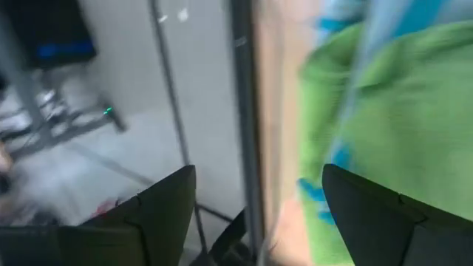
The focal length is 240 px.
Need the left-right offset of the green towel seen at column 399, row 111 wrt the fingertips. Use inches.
right: 3.0

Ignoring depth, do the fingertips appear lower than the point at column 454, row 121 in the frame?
yes

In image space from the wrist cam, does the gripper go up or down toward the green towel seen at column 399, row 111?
up

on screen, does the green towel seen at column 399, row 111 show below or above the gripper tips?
above

